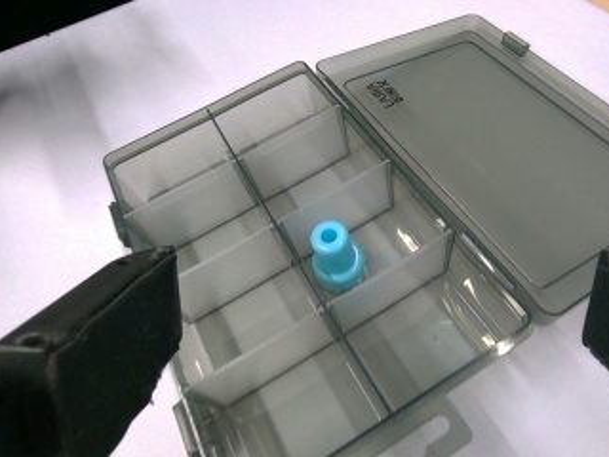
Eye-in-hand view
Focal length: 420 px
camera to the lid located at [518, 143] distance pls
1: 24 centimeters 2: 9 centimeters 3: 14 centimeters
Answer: 1
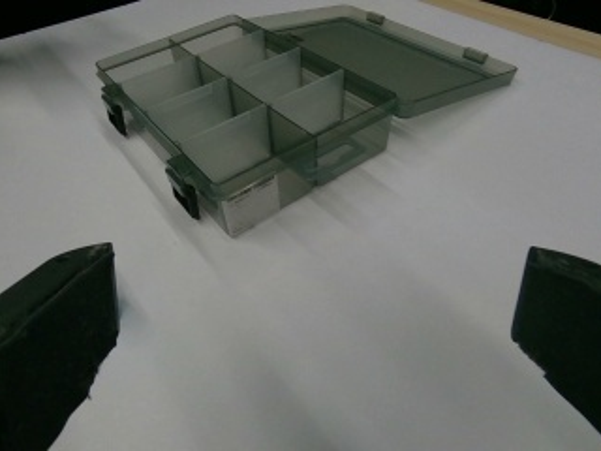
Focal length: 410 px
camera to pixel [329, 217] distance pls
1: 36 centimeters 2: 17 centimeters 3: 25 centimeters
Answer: 3
